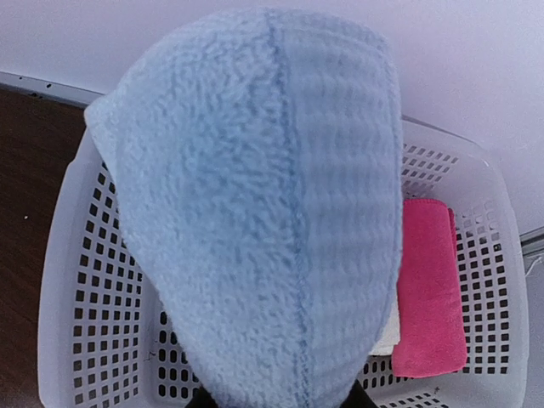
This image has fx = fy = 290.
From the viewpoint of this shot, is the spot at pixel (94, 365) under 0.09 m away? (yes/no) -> No
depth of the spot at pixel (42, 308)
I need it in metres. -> About 0.109 m
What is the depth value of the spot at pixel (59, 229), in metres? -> About 0.126 m
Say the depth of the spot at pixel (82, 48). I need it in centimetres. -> About 22.4 cm
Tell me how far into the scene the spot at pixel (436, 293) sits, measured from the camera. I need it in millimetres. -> About 199 mm
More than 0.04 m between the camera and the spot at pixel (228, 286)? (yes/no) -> Yes
